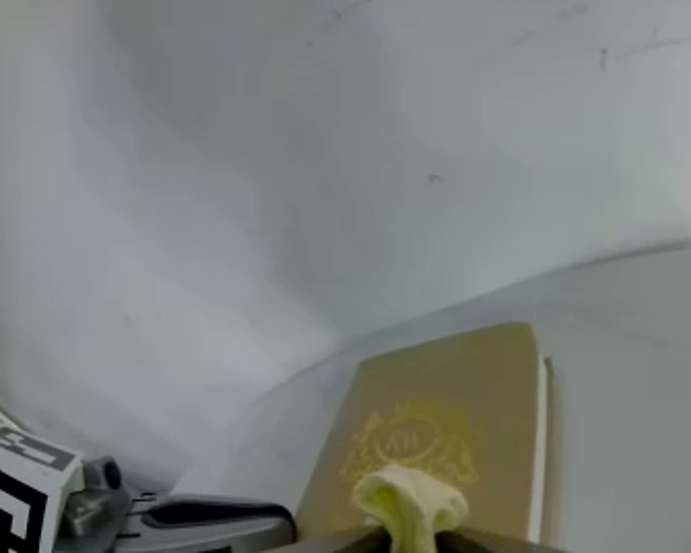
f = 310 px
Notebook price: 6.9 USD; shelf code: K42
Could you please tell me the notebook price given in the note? 6.9 USD
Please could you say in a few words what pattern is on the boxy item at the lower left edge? A blocky black-and-white pattern
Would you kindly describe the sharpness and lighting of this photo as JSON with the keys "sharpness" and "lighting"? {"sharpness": "slightly soft", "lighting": "dim and uneven"}
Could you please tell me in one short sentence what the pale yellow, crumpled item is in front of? The pale yellow item is in front of a tan book with a gold emblem.
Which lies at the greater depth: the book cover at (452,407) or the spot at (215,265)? The spot at (215,265)
